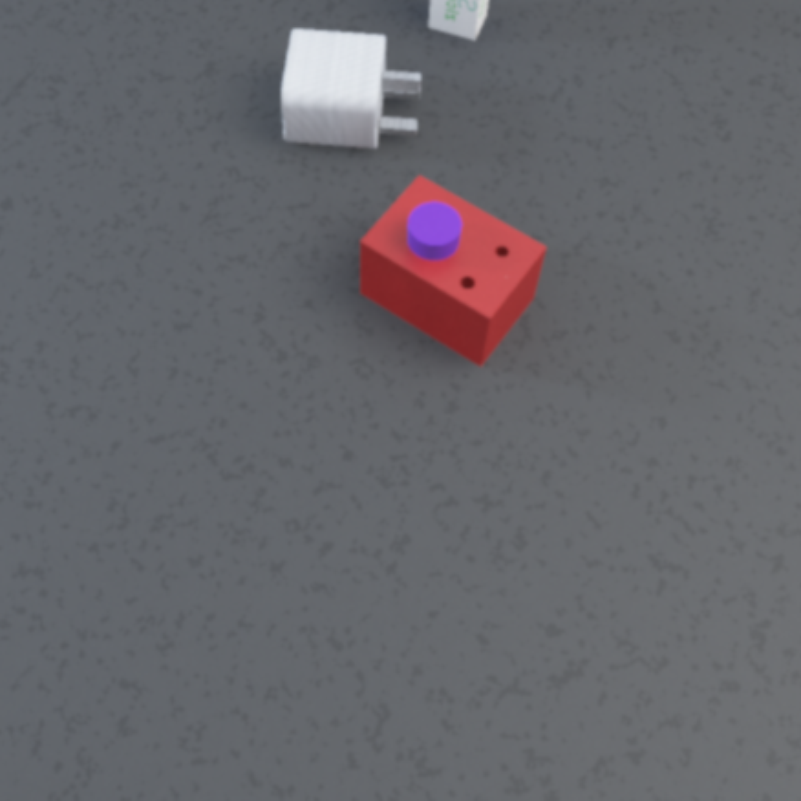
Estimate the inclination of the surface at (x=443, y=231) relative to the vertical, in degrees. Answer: About 89°.
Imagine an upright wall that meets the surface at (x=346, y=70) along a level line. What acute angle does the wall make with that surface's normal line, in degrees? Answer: About 0°.
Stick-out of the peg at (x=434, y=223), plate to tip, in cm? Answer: About 1.0 centimetres.
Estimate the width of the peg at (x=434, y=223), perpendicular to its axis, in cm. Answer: About 2.1 centimetres.
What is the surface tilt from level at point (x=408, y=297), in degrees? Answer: About 90°.
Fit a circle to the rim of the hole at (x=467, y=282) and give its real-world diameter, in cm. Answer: About 0.6 centimetres.
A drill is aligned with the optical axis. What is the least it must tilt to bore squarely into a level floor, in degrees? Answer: About 28°.
